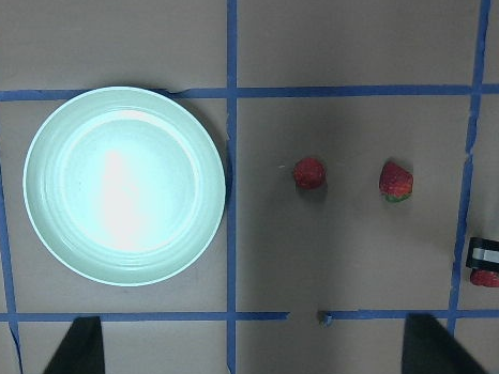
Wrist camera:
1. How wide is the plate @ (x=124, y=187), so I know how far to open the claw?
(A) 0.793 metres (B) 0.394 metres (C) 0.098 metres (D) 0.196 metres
(D) 0.196 metres
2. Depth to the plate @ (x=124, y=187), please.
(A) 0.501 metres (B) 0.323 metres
(A) 0.501 metres
